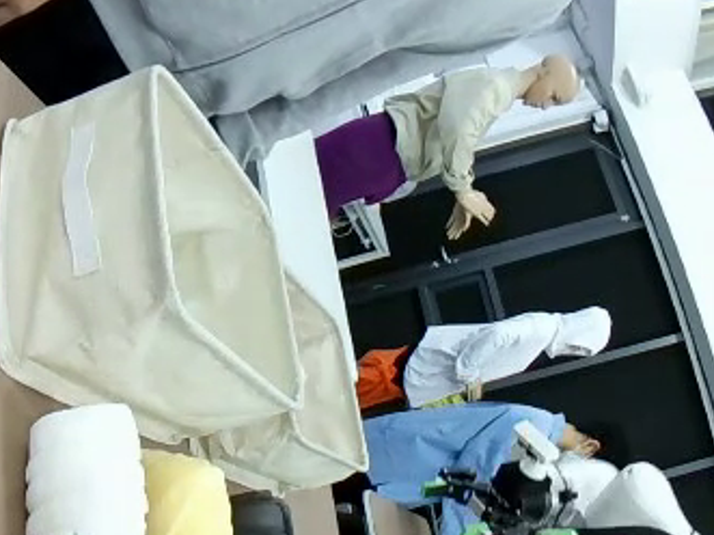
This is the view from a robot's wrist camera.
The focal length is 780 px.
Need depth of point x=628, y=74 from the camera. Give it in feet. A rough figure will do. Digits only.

13

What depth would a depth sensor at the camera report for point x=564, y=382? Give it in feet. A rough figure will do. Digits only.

13

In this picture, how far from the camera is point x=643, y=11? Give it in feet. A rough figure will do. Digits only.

12

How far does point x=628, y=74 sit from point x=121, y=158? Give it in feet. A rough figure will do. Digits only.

13

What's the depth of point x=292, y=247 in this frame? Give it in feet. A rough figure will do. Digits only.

5

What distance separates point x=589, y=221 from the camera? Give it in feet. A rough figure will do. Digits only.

13

